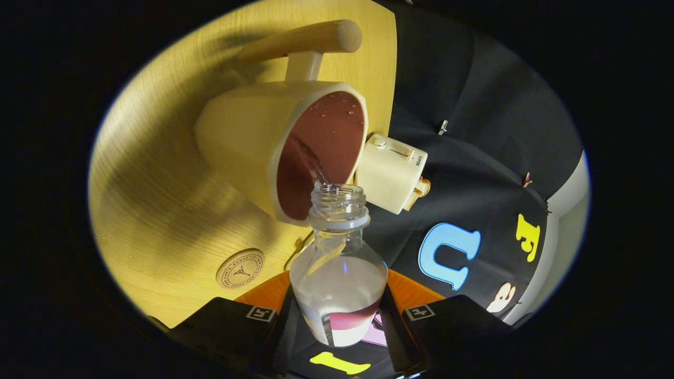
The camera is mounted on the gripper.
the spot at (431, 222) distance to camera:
65.9 centimetres
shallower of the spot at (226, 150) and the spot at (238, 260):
the spot at (226, 150)
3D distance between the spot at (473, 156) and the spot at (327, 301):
111.7 centimetres
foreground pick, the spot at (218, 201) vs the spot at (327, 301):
the spot at (327, 301)
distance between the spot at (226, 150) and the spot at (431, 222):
75.7 centimetres
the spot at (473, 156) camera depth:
78.3 centimetres
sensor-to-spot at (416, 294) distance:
8.4 centimetres
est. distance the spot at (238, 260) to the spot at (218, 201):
11.4 centimetres
